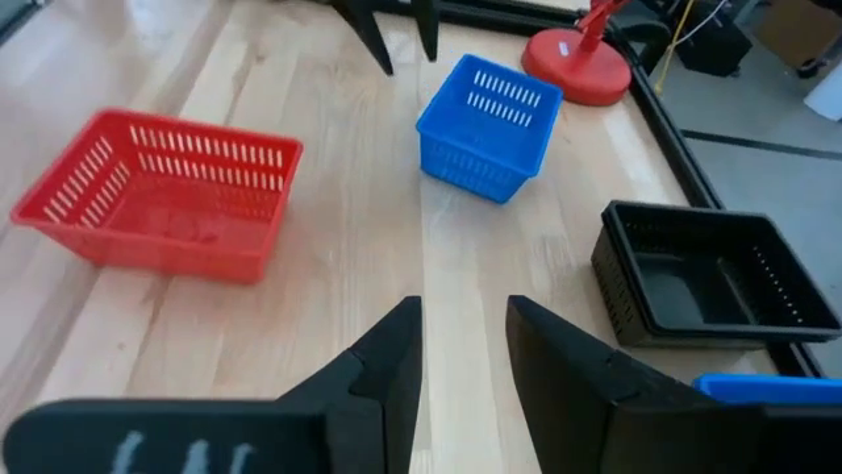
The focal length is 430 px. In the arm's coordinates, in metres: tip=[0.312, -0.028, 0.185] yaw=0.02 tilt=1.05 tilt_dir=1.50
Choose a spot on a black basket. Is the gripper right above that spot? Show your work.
Black basket: pixel (705, 283)
Spot straight below the gripper: (388, 470)
Offset right in the image ≈ 0.276 m
Offset up in the image ≈ 0.158 m
Image right, in the arm's axes = (cos(yaw), sin(yaw)) = (cos(0.02), sin(0.02)) = (1.000, 0.020)
Image up, in the arm's axes = (-sin(yaw), cos(yaw)) = (-0.020, 1.000)
Move = offset right × image right + offset up × image up = 0.276 × (1.000, 0.020) + 0.158 × (-0.020, 1.000) = (0.273, 0.164) m
Target = tip + move = (0.312, -0.028) + (0.273, 0.164) = (0.585, 0.136) m
Length of the move = √(0.273² + 0.164²) = 0.318 m
Lined up (within 0.02 m)? 0.318 ≥ 0.02, so no
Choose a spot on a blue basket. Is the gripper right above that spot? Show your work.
Blue basket: pixel (483, 125)
Spot straight below the gripper: (388, 470)
Offset right in the image ≈ 0.086 m
Offset up in the image ≈ 0.350 m
Image right, in the arm's axes = (cos(yaw), sin(yaw)) = (cos(0.02), sin(0.02)) = (1.000, 0.020)
Image up, in the arm's axes = (-sin(yaw), cos(yaw)) = (-0.020, 1.000)
Move = offset right × image right + offset up × image up = 0.086 × (1.000, 0.020) + 0.350 × (-0.020, 1.000) = (0.079, 0.352) m
Target = tip + move = (0.312, -0.028) + (0.079, 0.352) = (0.391, 0.324) m
Length of the move = √(0.079² + 0.352²) = 0.361 m
Lined up (within 0.02 m)? 0.361 ≥ 0.02, so no
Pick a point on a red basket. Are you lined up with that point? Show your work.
Red basket: pixel (159, 196)
Spot straight below the gripper: (388, 470)
Offset right in the image ≈ -0.199 m
Offset up in the image ≈ 0.190 m
Image right, in the arm's axes = (cos(yaw), sin(yaw)) = (cos(0.02), sin(0.02)) = (1.000, 0.020)
Image up, in the arm's axes = (-sin(yaw), cos(yaw)) = (-0.020, 1.000)
Move = offset right × image right + offset up × image up = -0.199 × (1.000, 0.020) + 0.190 × (-0.020, 1.000) = (-0.203, 0.186) m
Target = tip + move = (0.312, -0.028) + (-0.203, 0.186) = (0.109, 0.158) m
Length of the move = √((-0.203)² + 0.186²) = 0.275 m
Lined up (within 0.02 m)? 0.275 ≥ 0.02, so no
